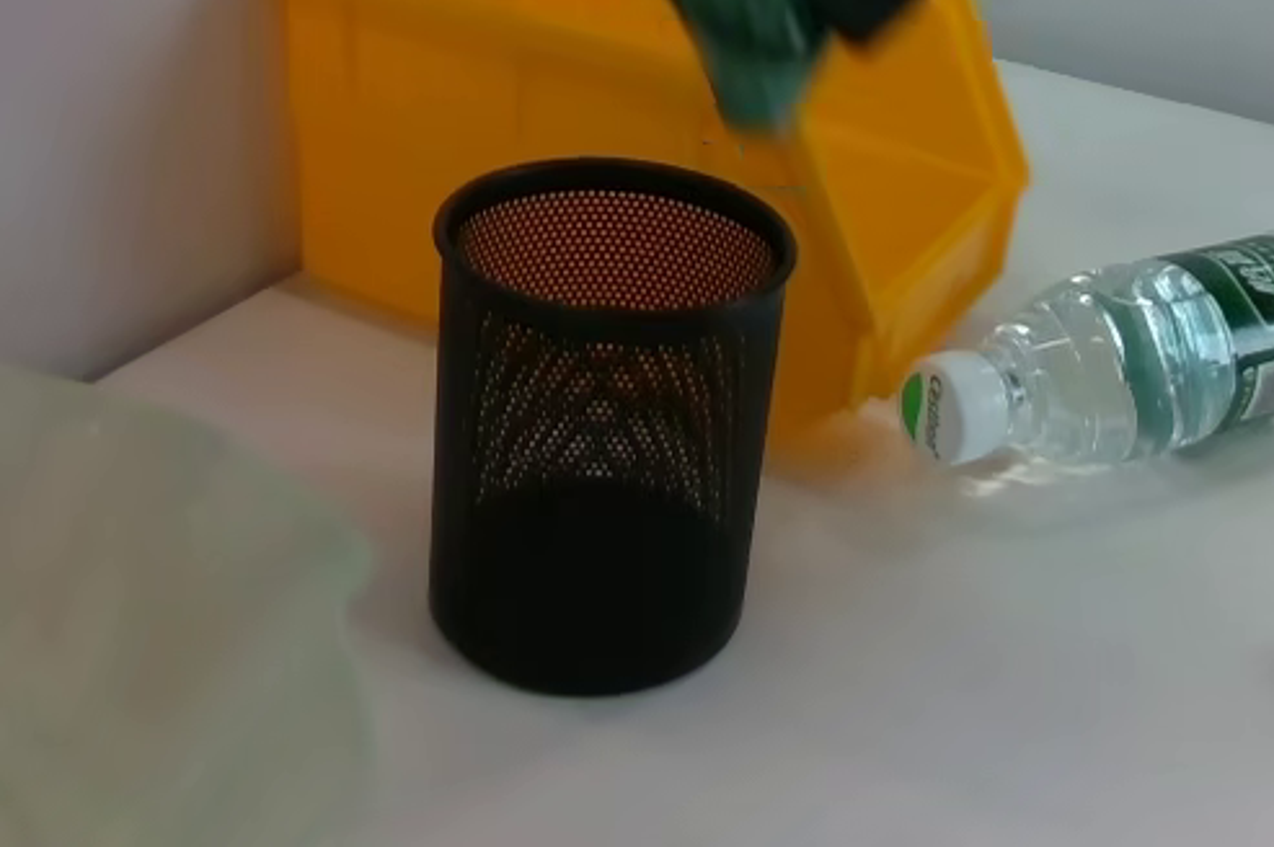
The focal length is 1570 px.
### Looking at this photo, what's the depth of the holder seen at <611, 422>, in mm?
343mm.

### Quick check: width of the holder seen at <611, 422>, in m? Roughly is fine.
0.08m.

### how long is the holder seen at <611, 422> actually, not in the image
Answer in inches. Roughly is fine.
5in.

